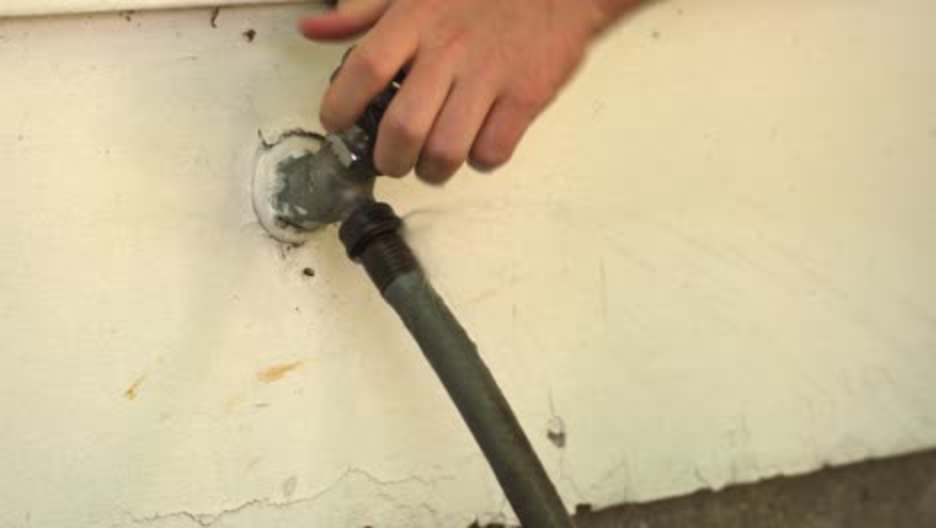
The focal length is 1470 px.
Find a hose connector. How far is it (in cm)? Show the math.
Location: (377, 243)
Opposite edges: (357, 209), (397, 277)
Span in pixels = √((397 - 357)² + (277 - 209)²) = 79 px
Real span ≈ 4.0 cm
Distance = focal length · real span / span in pixels = 1470 · 4.0 / 79 = 74.4 cm
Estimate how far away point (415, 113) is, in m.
0.678
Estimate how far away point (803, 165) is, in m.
0.965
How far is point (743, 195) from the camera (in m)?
0.946
